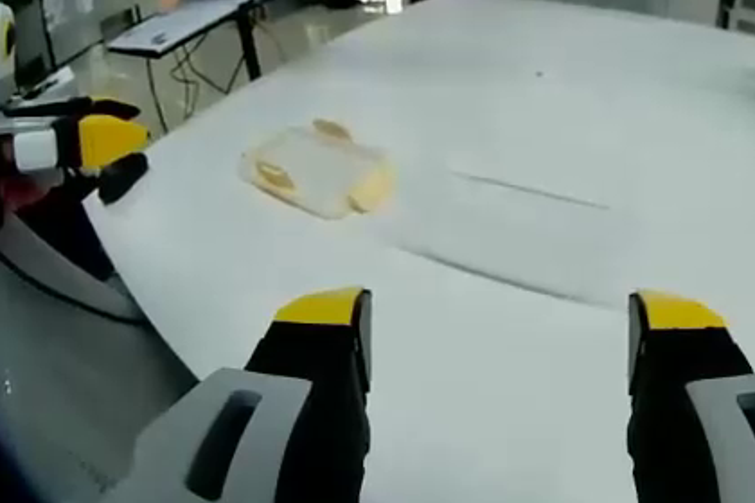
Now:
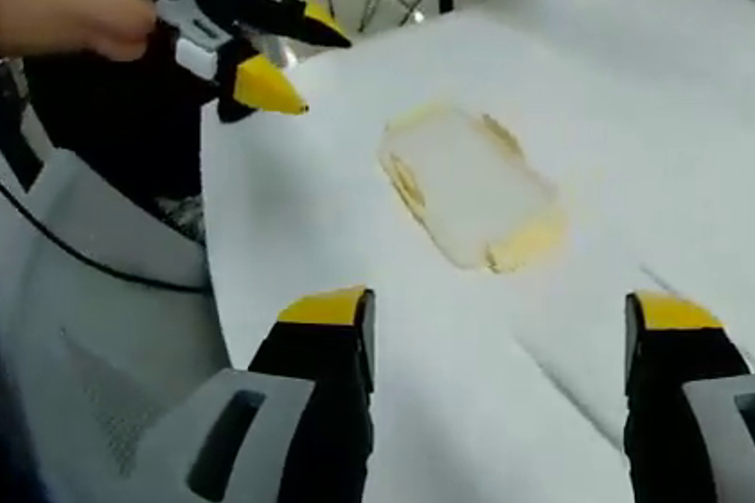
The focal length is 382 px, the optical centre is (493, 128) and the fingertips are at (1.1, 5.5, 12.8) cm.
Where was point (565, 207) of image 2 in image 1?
[395, 161]
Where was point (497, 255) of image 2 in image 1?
[357, 200]
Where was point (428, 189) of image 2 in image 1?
[290, 182]
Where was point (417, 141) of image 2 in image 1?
[276, 153]
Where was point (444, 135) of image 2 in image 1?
[294, 146]
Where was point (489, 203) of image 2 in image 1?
[340, 176]
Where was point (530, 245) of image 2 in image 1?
[379, 189]
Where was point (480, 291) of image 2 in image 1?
[356, 227]
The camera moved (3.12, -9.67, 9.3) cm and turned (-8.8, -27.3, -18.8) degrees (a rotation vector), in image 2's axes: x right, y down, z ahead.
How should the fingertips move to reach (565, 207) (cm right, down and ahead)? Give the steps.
In image 1: (395, 161)
Lens distortion: small
Without the rotation = (395, 161) rotated by (8.8, 27.3, 18.8) degrees = (582, 99)
Shift in y = 99 − 207 = -108 px
Pixels from centre = 99 − 128 = -29 px
Depth = (focal length × move down − pixels from centre × move ahead) / shift = (382 × (-9.67) − (-29) × 9.3) / (-108) = (-3693.94 − (-269.7)) / (-108) = -3424.24 / (-108) = 31.7 cm
Right of the camera ≈ 6.2 cm
Down from the camera ≈ 6.8 cm
From the fingertips = (right, down, depth) − fingertips = (6.2, 6.8, 31.7) − (1.1, 5.5, 12.8) = (5.1, 1.3, 18.9) cm
Between the fingers? no
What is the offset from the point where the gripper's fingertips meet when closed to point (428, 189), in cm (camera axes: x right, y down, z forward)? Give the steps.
In image 1: (290, 182)
Lens distortion: significant, but it mostly cancels in the depth
Without the rotation = (290, 182) rotated by (8.8, 27.3, 18.8) degrees = (489, 88)
Shift in y = 88 − 189 = -101 px
Pixels from centre = 88 − 128 = -40 px
Depth = (focal length × move down − pixels from centre × move ahead) / shift = (382 × (-9.67) − (-40) × 9.3) / (-101) = (-3693.94 − (-372)) / (-101) = -3321.94 / (-101) = 32.9 cm
Right of the camera ≈ -5.7 cm
Down from the camera ≈ 5.4 cm
From the fingertips = (right, down, depth) − fingertips = (-5.7, 5.4, 32.9) − (1.1, 5.5, 12.8) = (-6.8, -0.1, 20.1) cm
Between the fingers? no
